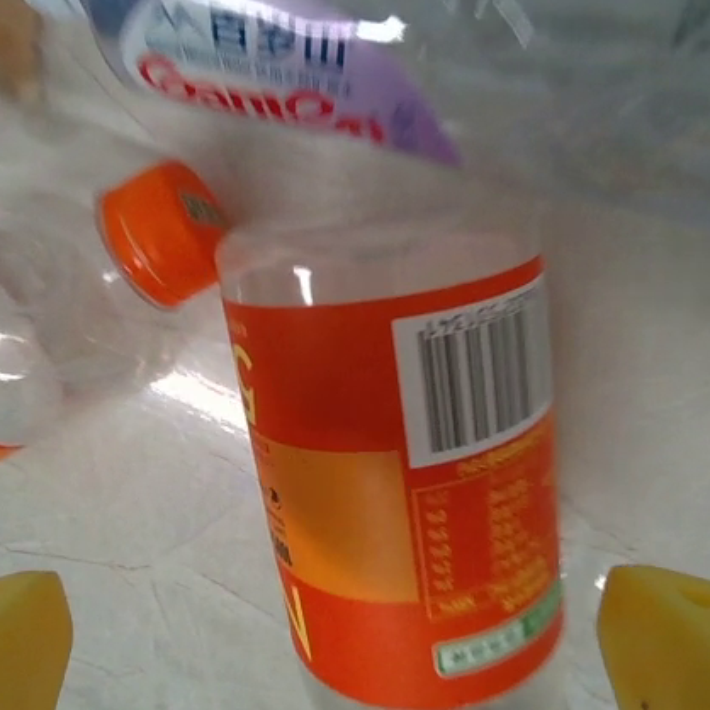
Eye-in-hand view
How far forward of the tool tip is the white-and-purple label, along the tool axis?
4.9 cm
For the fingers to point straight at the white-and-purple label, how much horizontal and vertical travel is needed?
left by 0.9 cm, then up by 6.7 cm
